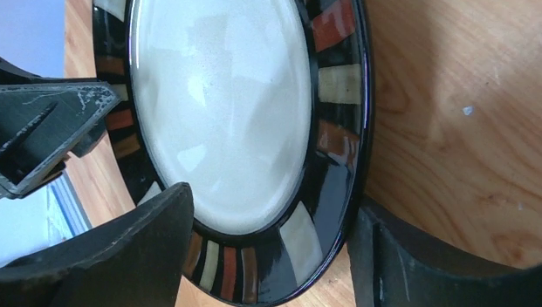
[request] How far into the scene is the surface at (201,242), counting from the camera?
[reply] 22.3 cm
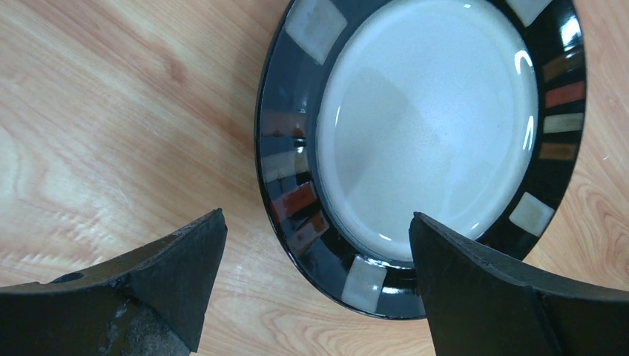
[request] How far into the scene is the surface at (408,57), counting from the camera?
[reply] 17.6 cm
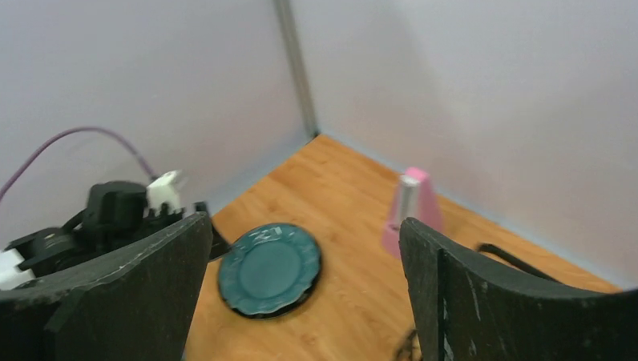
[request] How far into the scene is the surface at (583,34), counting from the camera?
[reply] 42.5 cm
